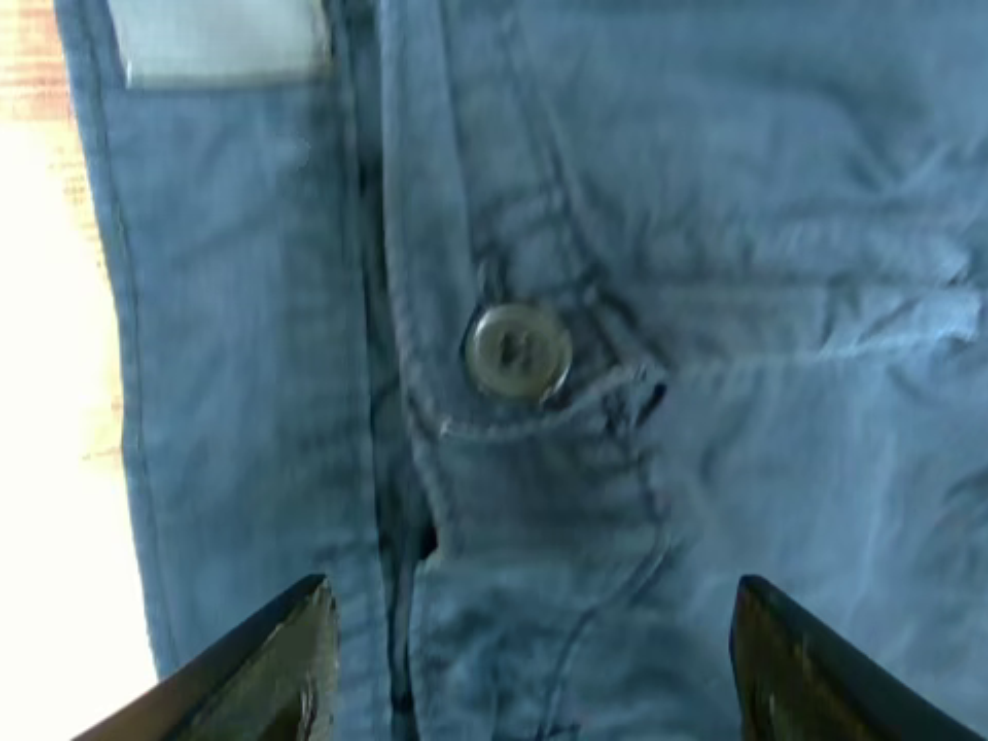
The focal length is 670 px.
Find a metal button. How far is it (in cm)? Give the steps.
Position in the image: (519, 340)
Edge pixels: (466, 353), (571, 353)
Size in pixels = 571 - 466 = 105 px
True size ≈ 2.1 cm
Distance from the camera = focal length · true size / size in pixels = 670 · 2.1 / 105 = 13.4 cm
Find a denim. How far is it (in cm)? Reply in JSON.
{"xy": [834, 202], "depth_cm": 15.1}
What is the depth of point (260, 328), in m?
0.111
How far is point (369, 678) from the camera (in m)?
0.127
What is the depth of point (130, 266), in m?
0.103
